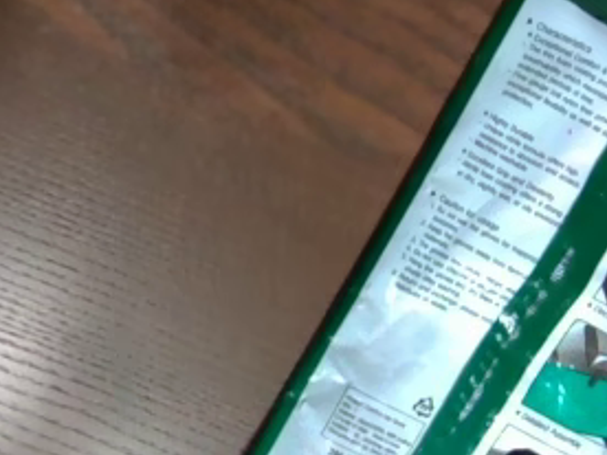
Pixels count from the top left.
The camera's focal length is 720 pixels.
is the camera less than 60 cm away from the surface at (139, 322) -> yes
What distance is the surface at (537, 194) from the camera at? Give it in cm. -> ~27 cm
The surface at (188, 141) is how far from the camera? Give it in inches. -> ~10 in
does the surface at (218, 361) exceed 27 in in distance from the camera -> no
